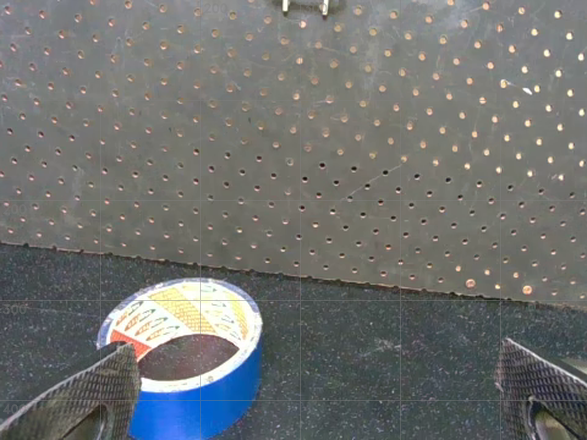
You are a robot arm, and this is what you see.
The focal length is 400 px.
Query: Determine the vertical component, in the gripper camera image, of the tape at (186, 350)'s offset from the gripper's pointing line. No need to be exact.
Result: Nudge it 14 cm down.
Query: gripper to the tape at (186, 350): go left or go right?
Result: Left, as far as I can tell.
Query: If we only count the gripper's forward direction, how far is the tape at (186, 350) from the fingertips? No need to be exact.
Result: Approximately 13 cm.
